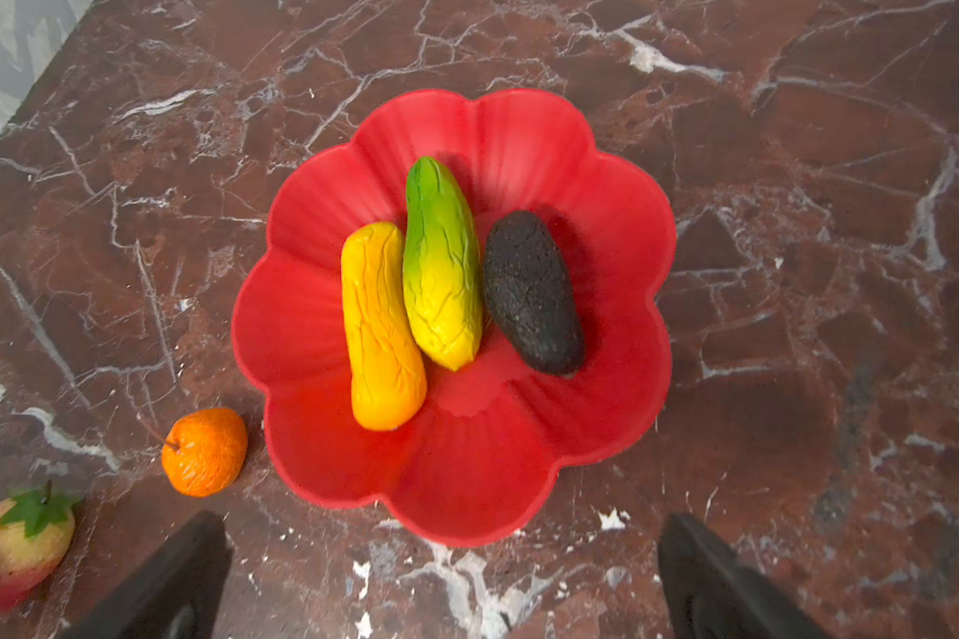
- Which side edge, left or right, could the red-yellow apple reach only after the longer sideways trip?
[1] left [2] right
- [2] right
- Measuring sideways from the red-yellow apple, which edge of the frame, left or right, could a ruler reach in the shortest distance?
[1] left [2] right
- [1] left
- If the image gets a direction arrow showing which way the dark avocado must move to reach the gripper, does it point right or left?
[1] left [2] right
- [1] left
